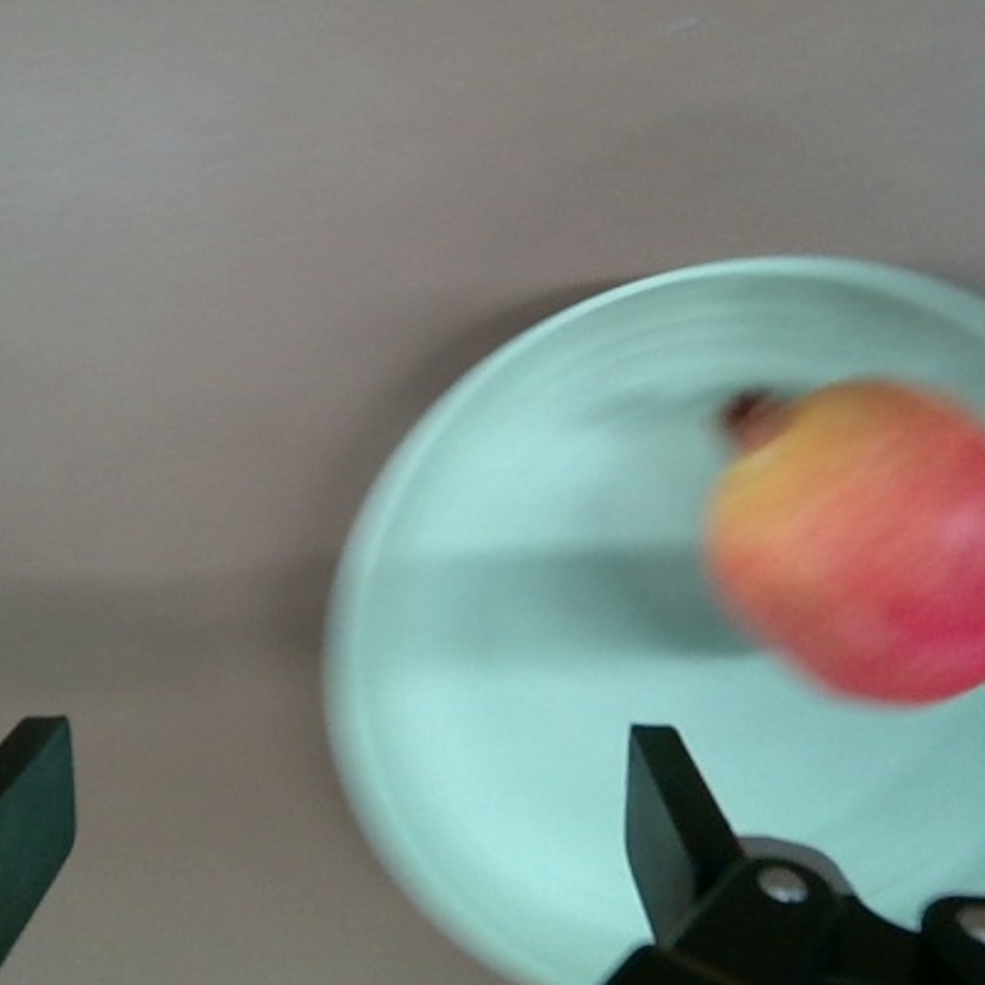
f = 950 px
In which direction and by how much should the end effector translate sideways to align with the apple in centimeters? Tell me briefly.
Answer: It comes to 11 centimetres to the right.
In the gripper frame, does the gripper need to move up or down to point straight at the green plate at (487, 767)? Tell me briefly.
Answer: Go down.
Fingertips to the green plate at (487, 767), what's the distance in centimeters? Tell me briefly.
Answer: About 13 centimetres.
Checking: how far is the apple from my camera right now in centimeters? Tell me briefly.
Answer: The apple sits about 21 centimetres away.
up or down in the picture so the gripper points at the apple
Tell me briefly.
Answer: I'd say up.
